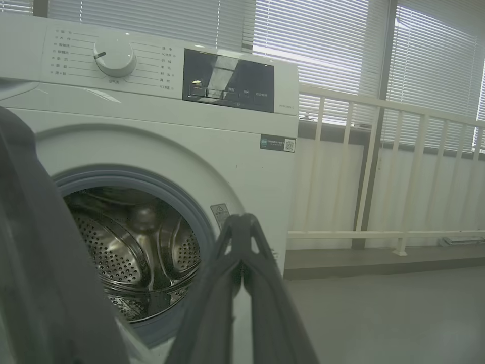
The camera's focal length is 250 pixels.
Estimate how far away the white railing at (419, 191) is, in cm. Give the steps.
Real size ≈ 73.5 cm
Endpoints: (413, 237), (432, 109)
Size in pixels = sqrt((432 - 413)^2 + (237 - 109)^2) = 129 px
Depth = focal length * real size / size in pixels = 250 * 73.5 / 129 = 142.4 cm
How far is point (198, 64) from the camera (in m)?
0.386
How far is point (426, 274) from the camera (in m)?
1.388
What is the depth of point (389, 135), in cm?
136.8
